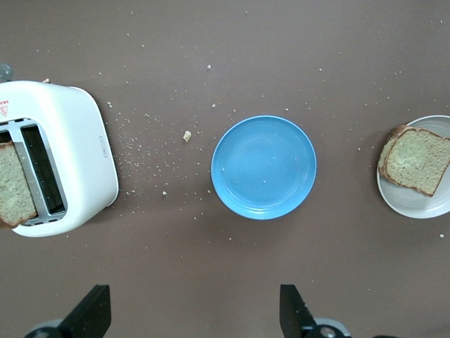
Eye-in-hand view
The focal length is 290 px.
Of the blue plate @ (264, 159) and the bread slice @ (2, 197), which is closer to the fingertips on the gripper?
the bread slice
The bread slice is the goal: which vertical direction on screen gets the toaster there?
down
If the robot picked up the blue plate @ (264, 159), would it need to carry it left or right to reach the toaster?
left
